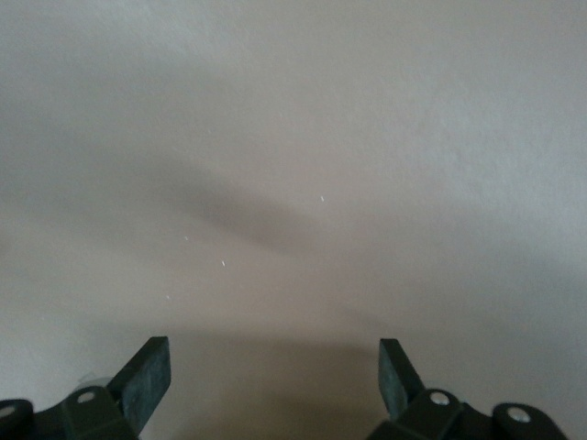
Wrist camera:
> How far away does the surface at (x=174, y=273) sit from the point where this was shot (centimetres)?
about 29.3 cm
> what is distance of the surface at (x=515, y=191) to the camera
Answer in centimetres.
about 25.9 cm
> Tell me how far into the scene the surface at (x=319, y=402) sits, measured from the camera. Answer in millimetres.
about 324 mm
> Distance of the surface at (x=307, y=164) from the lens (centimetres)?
about 26.2 cm
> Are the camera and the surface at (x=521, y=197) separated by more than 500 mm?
no
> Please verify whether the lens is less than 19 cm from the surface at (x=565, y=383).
no
